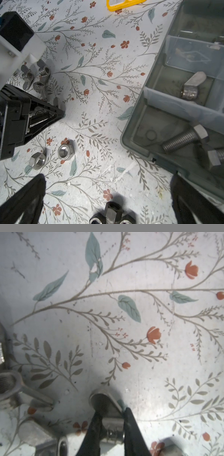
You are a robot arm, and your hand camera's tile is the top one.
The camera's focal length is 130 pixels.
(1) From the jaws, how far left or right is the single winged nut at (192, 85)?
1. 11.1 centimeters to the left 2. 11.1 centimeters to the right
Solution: 2
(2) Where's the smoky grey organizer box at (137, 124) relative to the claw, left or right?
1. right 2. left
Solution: 1
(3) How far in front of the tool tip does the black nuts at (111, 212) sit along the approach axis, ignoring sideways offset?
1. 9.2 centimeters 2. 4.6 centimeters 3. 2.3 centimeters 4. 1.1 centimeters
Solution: 3
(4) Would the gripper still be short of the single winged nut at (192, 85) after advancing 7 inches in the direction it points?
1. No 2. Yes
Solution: 1
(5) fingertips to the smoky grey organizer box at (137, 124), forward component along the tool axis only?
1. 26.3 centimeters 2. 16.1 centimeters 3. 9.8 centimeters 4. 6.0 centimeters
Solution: 3
